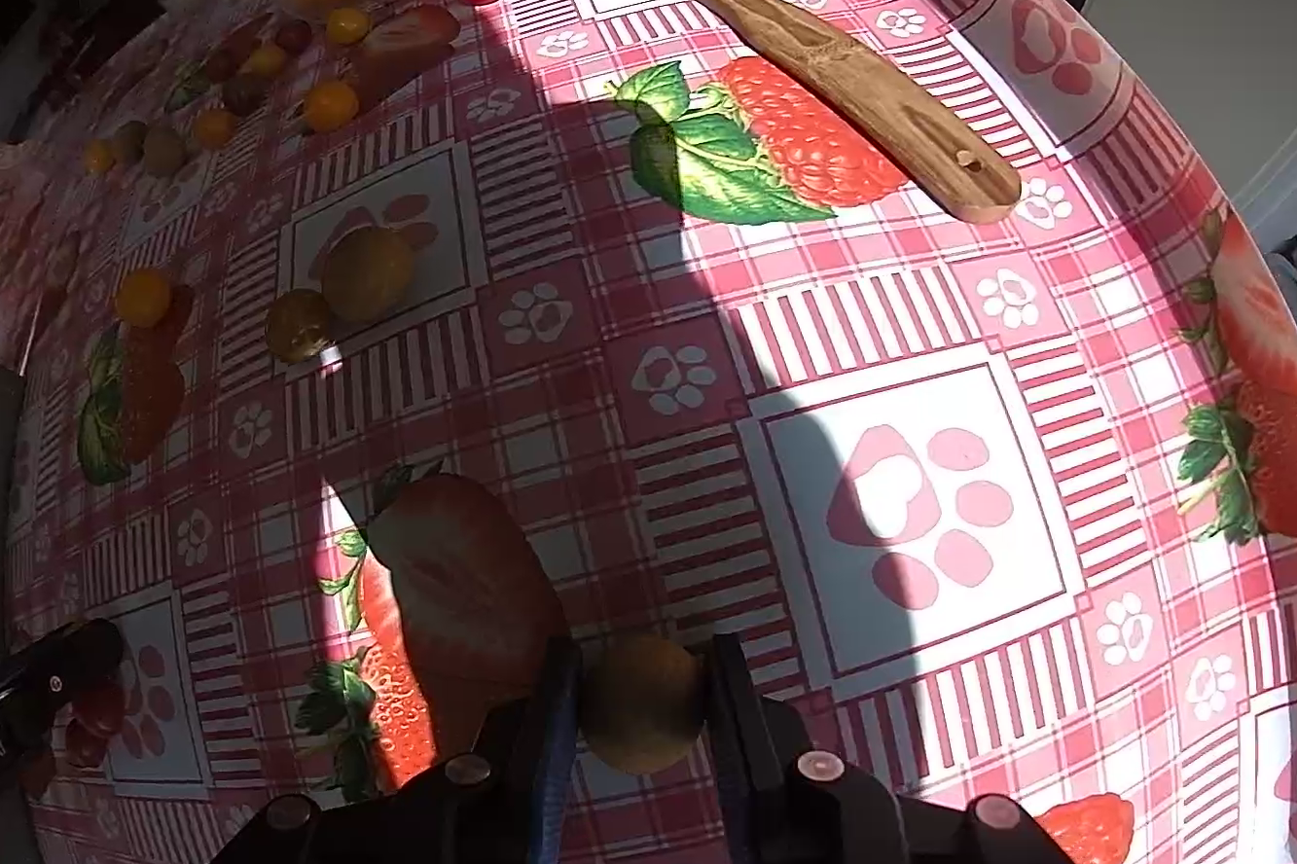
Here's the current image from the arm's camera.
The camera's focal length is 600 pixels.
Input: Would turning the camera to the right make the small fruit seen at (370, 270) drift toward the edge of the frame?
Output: Yes.
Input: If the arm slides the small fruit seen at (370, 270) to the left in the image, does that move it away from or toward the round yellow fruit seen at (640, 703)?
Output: Away from.
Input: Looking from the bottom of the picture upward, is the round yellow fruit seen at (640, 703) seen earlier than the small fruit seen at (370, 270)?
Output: Yes.
